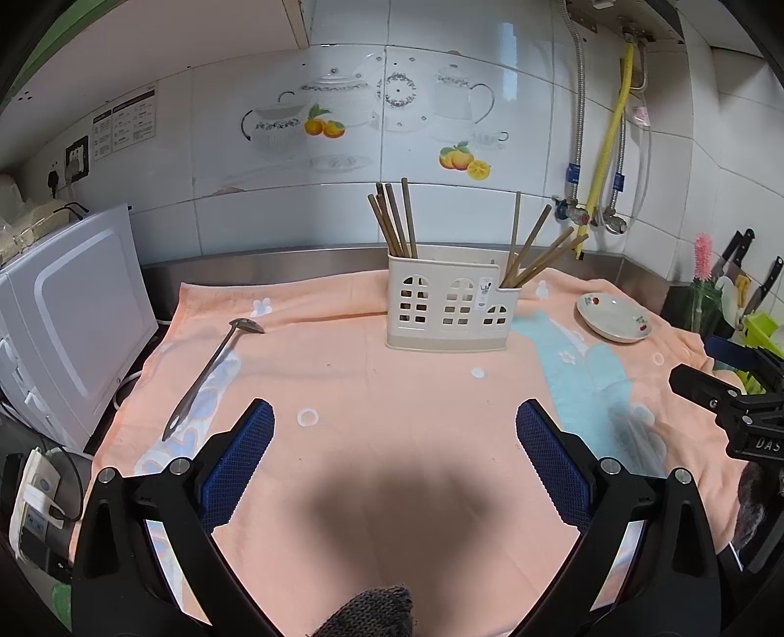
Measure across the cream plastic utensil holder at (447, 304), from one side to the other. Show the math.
True size: about 15.7 cm
Edges: (451, 351), (455, 247)
Size in the image = sqrt((455 - 451)^2 + (351 - 247)^2) = 104 px
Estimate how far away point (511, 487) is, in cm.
25.4
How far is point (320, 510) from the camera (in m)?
0.229
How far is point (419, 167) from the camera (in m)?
0.469
